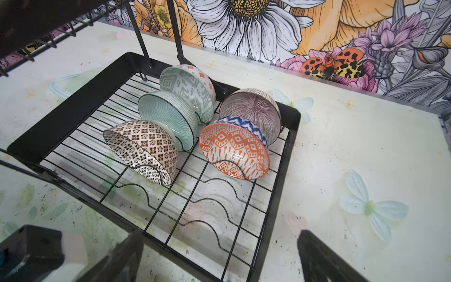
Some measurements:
lateral correction for the orange bowl at pixel x=234, y=150: 1.1 inches right.
lateral correction for the pink ribbed bowl at pixel x=251, y=109: 2.5 inches right.
lateral correction for the grey-green bowl at pixel x=187, y=90: 2.2 inches left.
lateral correction for the dish rack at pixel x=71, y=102: 10.9 inches left.
